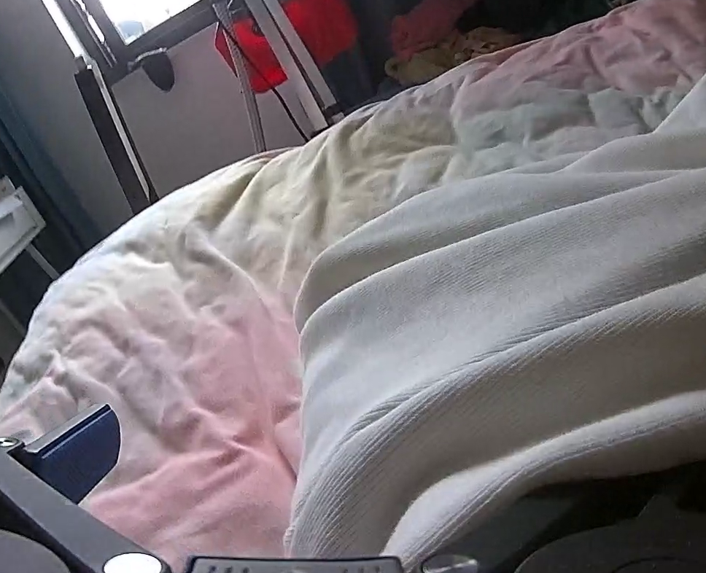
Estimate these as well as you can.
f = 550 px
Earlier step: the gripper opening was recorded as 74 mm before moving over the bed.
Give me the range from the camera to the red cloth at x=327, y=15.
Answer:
About 118.5 centimetres.
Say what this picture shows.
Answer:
A tilted view of a bed with a pastel cover and a ribbed white fabric draped in folds, with parts of the gripper at the bottom edge.
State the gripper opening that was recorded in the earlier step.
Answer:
The recorded gripper opening was 74 mm.
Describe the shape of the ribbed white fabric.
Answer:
It is an irregular, draped shape with long, curving folds.
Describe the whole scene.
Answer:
A rumpled bed cover in soft pink, yellow and pale green fills much of the view, with ribbed white fabric lying in folds on the right. Behind it are a bright window, some upright poles, a bright red item and a heap of darker cloth. Parts of the gripper, including a dark blue piece, show along the bottom edge.
